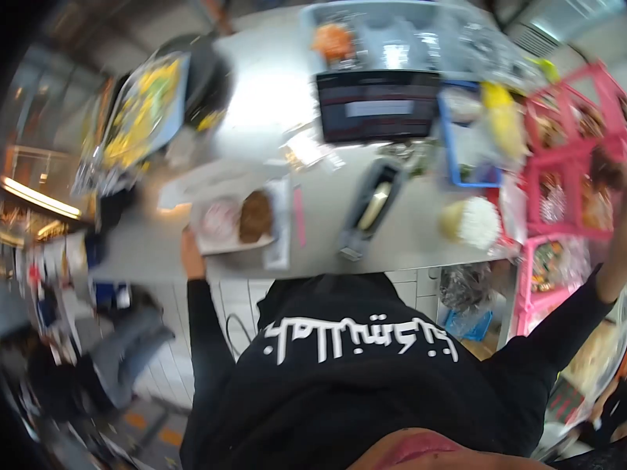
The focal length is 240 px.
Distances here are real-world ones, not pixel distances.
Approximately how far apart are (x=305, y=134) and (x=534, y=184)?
23.25 inches

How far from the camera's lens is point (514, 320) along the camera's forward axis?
484 mm

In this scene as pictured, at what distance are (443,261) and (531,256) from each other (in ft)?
1.192

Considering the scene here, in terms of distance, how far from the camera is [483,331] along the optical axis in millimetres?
1073

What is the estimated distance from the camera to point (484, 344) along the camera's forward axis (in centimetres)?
106.7

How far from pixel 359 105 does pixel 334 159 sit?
129 mm

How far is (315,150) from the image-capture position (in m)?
0.493

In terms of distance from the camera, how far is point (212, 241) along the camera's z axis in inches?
19.64

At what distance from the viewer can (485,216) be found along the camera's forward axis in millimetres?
390

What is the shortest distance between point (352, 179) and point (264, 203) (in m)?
0.196

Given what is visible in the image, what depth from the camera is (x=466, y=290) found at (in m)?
1.033

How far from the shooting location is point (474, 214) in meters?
0.395

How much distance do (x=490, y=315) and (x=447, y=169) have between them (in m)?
1.122

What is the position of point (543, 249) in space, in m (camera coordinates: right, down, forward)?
(0.604, 0.034, 0.422)

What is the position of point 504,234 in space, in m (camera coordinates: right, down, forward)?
(0.449, -0.004, 0.440)

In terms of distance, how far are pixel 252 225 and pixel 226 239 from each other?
66 mm

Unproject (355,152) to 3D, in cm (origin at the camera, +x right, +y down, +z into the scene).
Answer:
(8.8, -17.8, 49.5)

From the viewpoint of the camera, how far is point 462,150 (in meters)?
0.428
